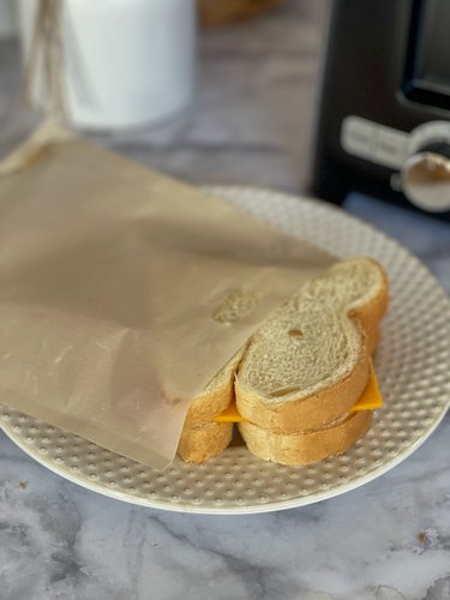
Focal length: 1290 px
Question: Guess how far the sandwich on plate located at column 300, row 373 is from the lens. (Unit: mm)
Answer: 685 millimetres

